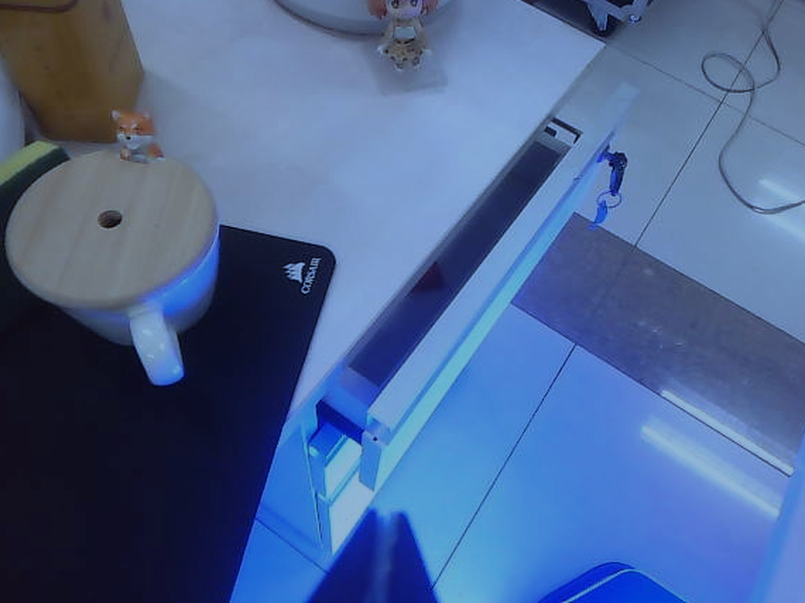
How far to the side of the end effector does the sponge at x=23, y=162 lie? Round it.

Left: 0.24 m.

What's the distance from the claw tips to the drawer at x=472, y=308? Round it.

0.35 m.

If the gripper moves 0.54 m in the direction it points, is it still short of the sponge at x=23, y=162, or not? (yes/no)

No.

